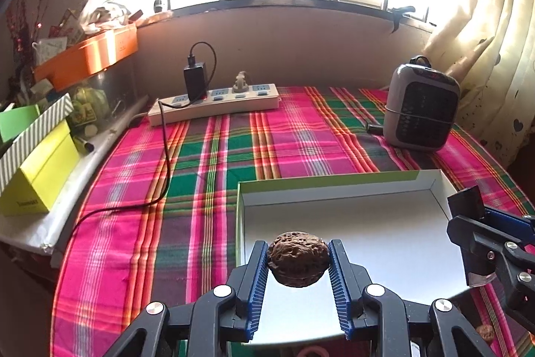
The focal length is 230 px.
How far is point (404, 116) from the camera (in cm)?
29.2
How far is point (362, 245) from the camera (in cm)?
21.0
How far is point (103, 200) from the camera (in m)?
0.227
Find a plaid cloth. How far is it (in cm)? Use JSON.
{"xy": [222, 166], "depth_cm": 28.3}
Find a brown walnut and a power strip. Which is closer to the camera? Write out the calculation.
Brown walnut: pixel (297, 263), depth ≈ 10.2 cm
Power strip: pixel (215, 103), depth ≈ 37.2 cm
Comparison: 10.2 < 37.2
Answer: brown walnut
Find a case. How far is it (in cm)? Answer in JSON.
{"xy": [469, 203], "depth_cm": 11.7}
